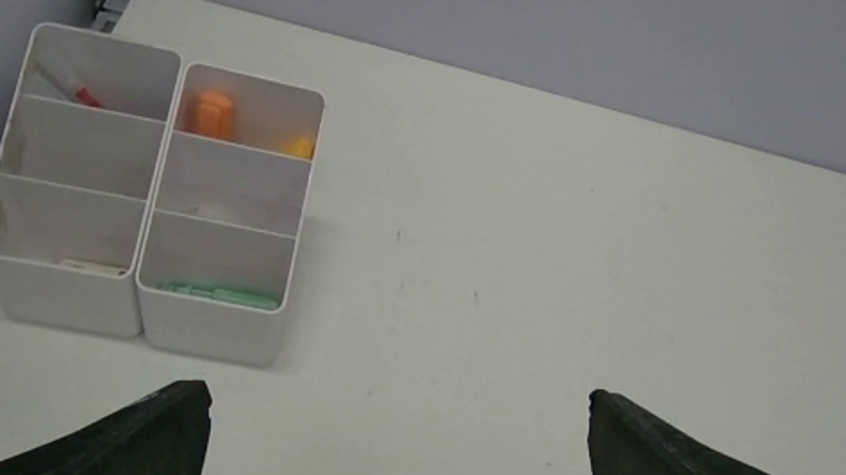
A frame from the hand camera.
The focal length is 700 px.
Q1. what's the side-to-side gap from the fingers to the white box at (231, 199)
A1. 13 cm left, approximately.

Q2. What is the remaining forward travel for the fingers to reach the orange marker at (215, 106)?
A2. Looks like 33 cm.

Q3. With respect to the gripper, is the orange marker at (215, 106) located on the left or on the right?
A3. Left, that's it.

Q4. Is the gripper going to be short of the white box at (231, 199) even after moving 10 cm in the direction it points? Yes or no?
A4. yes

